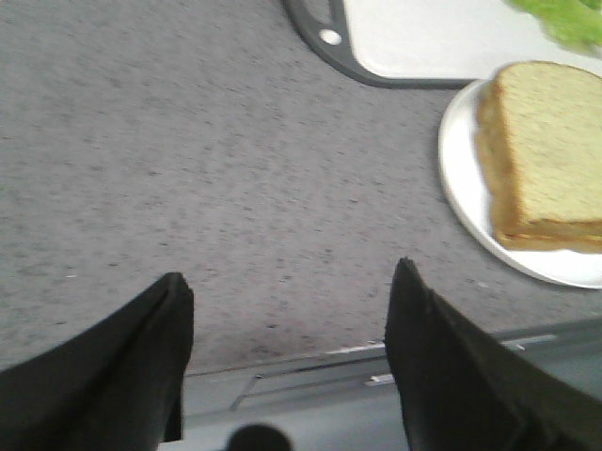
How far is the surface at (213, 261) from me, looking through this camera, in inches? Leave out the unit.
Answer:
11.0
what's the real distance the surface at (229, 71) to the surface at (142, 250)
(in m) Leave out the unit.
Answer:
0.154
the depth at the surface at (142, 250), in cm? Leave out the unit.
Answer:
27.6
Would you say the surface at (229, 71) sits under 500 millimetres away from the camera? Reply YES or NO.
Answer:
YES.
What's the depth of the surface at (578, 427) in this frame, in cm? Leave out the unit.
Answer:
6.0
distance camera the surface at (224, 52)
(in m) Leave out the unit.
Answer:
0.360
